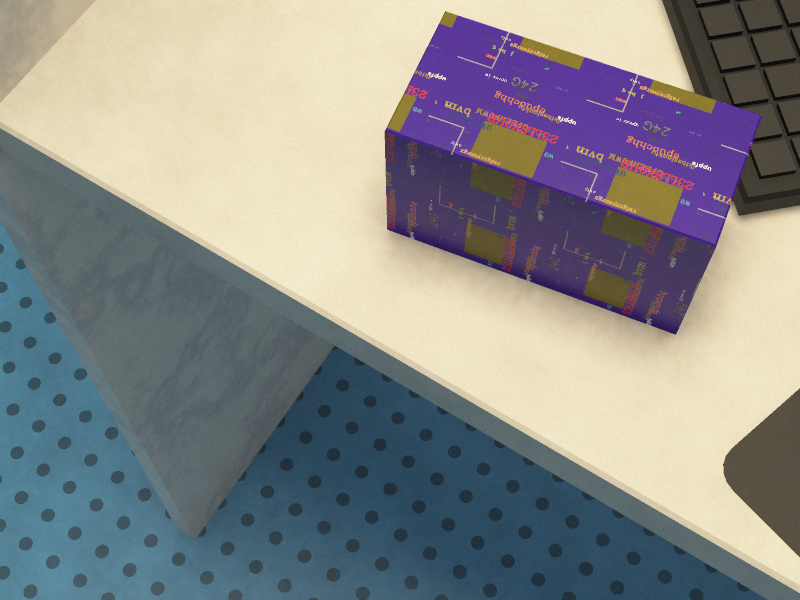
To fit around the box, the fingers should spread 13 cm.
